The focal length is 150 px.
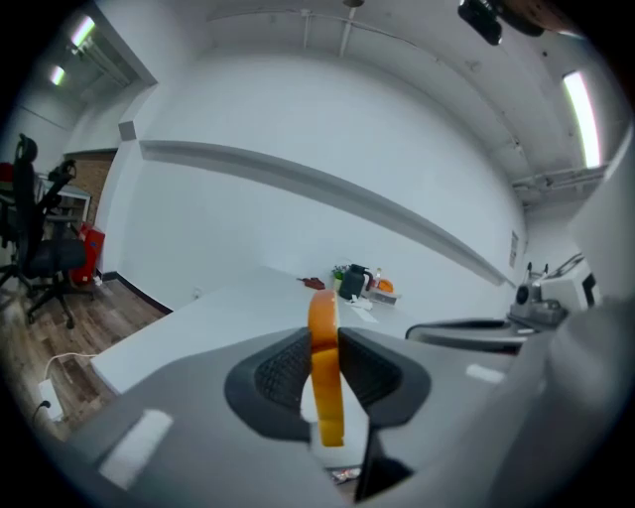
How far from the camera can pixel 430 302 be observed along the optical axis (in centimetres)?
120.4

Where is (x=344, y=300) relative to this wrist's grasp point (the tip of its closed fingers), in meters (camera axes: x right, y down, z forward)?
(0.134, 0.204, 0.688)

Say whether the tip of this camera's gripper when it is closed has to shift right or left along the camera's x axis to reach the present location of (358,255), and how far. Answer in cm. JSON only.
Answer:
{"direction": "right", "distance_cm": 28.2}

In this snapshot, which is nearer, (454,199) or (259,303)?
(259,303)

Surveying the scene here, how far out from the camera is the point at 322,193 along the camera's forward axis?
1.01 metres

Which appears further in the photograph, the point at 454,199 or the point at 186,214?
the point at 454,199

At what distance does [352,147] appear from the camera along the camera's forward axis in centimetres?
87.7

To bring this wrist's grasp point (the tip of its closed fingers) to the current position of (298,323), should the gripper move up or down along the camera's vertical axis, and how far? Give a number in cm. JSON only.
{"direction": "down", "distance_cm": 14.6}

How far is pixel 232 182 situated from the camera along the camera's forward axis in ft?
3.03

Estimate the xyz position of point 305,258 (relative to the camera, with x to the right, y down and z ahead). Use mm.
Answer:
(-95, 34, 1023)

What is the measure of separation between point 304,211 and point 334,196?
246 mm

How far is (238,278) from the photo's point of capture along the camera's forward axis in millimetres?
577

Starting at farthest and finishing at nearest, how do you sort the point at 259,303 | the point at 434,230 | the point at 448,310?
the point at 448,310, the point at 434,230, the point at 259,303

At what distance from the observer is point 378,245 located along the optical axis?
1.09m

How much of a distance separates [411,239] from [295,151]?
1.10m

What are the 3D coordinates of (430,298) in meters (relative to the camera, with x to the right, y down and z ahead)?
(1.053, 0.424, 1.200)

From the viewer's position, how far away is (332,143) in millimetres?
859

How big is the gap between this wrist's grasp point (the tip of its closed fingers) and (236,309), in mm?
348

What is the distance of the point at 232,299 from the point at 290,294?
0.27 m

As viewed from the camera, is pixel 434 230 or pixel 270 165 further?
pixel 434 230

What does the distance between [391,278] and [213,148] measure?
1.66 m

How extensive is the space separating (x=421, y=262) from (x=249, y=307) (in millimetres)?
1327

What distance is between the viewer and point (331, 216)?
1.03m

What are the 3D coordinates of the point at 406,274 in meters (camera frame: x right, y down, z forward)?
(0.727, 0.174, 1.138)

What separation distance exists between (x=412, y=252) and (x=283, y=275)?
1.03 m

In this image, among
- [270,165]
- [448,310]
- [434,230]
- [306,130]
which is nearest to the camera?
[306,130]

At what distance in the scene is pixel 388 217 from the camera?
3.565ft
